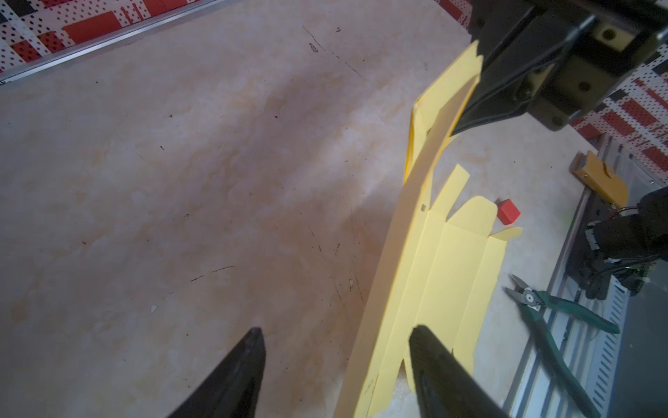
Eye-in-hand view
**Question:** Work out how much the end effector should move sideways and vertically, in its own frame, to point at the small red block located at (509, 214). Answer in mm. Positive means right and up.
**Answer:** [287, -100]

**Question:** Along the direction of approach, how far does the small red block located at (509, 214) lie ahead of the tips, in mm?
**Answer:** 283

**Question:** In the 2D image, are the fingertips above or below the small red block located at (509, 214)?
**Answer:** below

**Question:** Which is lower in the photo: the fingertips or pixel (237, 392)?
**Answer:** pixel (237, 392)

